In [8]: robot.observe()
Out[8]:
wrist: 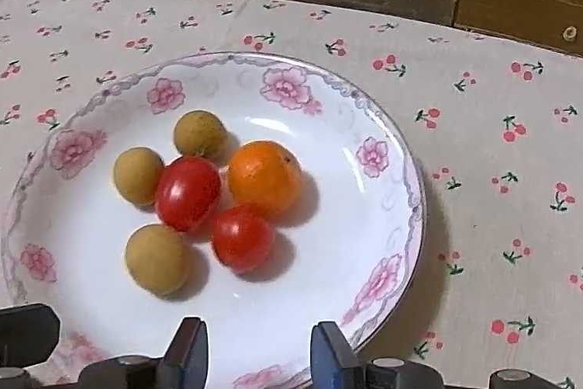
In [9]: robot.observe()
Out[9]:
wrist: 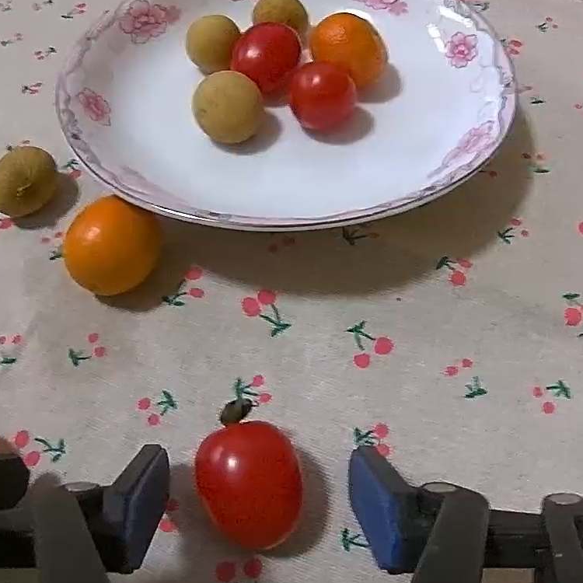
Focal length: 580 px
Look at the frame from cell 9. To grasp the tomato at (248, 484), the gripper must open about 3.1cm.
